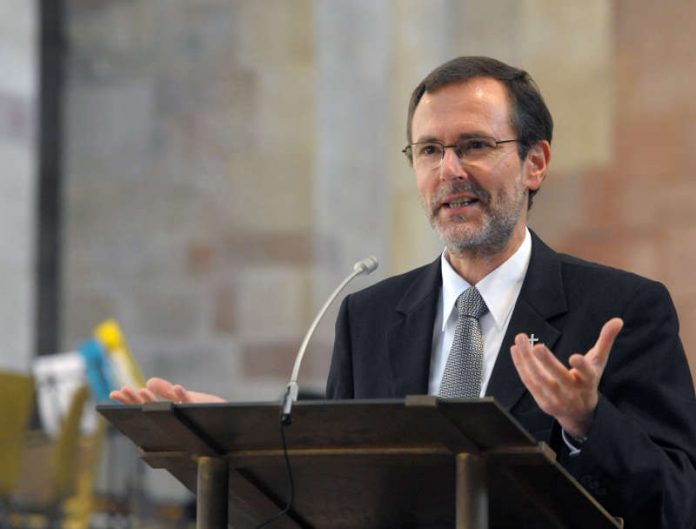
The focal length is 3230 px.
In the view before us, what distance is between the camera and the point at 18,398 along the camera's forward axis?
1672 cm

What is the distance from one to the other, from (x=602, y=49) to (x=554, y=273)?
33.9ft

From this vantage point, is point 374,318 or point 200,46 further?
point 200,46

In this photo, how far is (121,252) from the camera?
2191 centimetres

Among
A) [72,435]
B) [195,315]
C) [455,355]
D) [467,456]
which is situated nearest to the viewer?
[467,456]

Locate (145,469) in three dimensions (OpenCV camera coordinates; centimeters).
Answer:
(-135, 136, 2147)

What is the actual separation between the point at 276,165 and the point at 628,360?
42.6ft

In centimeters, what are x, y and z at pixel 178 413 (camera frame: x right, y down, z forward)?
(-35, 31, 676)

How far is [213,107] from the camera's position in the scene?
2117cm

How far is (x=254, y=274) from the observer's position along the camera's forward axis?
20.8m

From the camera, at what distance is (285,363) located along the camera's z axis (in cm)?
2047

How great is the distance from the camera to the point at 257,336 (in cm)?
2067

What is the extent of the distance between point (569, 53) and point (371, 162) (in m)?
2.32

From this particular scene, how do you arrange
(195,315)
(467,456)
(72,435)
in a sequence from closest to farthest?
(467,456), (72,435), (195,315)

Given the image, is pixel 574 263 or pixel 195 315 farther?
pixel 195 315

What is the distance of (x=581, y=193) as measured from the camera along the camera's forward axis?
18844 mm

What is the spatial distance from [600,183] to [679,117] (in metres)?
0.84

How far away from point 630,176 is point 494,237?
10170mm

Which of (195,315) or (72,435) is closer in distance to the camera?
(72,435)

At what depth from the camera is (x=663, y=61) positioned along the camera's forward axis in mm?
18125

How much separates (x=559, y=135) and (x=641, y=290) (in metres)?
10.8

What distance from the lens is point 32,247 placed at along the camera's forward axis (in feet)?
68.5

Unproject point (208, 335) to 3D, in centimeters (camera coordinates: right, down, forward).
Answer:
(-91, 46, 2097)
